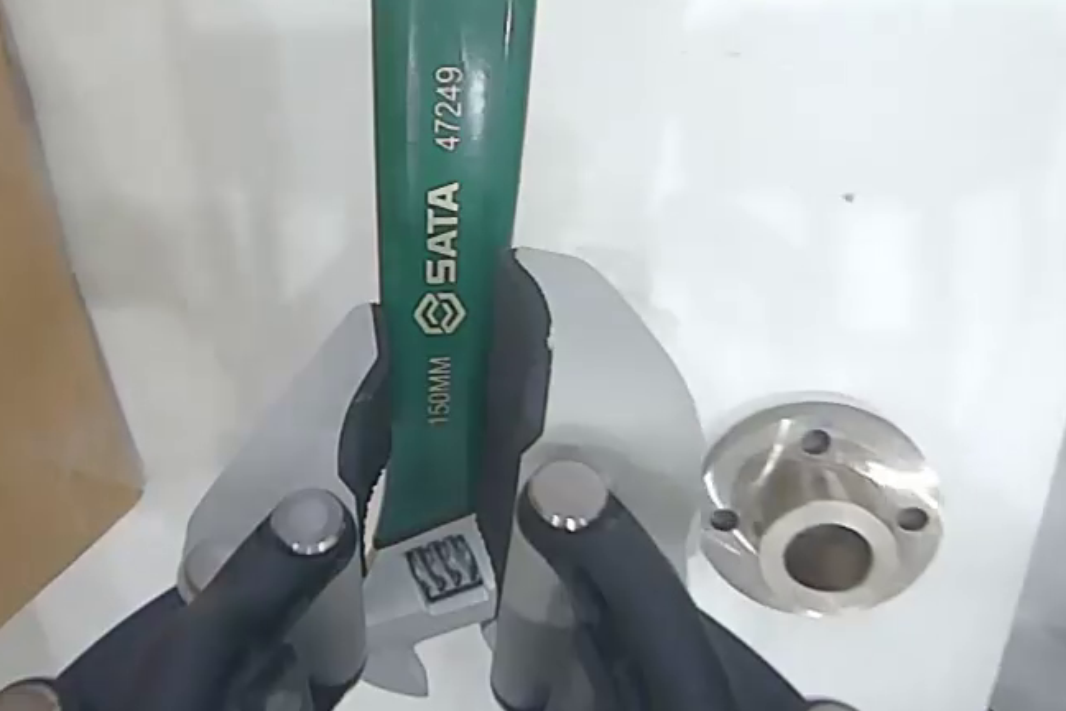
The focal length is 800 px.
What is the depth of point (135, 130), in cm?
20.8
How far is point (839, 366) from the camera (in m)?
0.178
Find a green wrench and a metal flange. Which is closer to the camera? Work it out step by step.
Green wrench: at (453, 27), depth ≈ 10.3 cm
Metal flange: at (824, 514), depth ≈ 17.3 cm
Compare the depths: 10.3 < 17.3
Closer to the camera: green wrench
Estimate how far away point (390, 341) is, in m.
0.122
